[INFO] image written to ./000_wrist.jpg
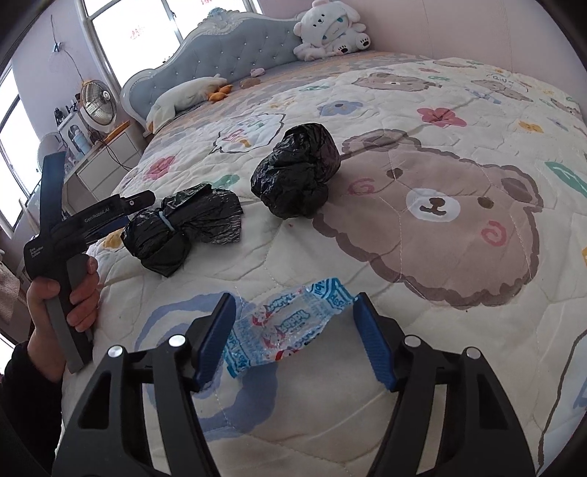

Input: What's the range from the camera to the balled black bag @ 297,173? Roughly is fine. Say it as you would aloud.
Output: fifteen centimetres
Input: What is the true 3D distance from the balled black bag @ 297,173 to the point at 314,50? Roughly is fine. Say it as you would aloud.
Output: one hundred ninety-six centimetres
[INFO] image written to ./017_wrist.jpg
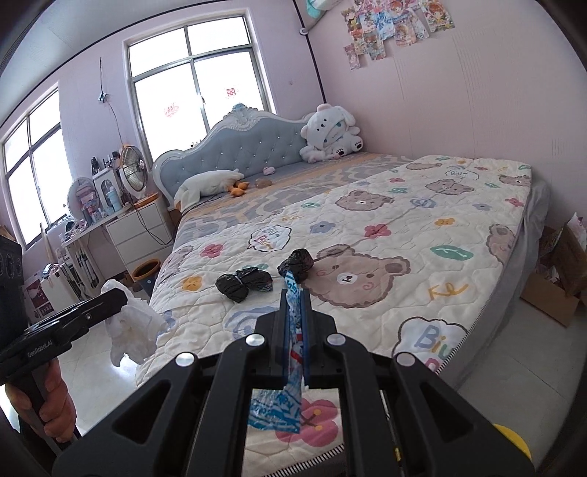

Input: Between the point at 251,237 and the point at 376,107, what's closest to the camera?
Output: the point at 251,237
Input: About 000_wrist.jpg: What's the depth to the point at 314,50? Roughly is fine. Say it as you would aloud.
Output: one hundred thirty-nine centimetres
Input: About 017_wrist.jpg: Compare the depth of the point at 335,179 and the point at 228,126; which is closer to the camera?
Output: the point at 335,179
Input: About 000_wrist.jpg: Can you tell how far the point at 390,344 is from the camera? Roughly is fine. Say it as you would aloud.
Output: seven centimetres
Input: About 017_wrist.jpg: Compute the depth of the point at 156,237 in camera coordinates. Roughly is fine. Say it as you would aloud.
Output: one hundred seventy-five centimetres
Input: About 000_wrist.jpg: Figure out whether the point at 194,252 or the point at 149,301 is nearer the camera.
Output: the point at 149,301
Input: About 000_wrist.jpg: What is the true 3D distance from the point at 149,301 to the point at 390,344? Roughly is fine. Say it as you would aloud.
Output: nineteen centimetres
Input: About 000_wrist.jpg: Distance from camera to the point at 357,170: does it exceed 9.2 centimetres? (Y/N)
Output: Y
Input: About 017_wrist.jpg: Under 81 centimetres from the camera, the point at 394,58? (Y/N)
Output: N
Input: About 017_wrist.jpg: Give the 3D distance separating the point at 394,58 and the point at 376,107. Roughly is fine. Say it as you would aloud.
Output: fifty-five centimetres
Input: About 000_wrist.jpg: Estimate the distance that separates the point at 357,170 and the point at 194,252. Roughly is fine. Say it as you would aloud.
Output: seventeen centimetres
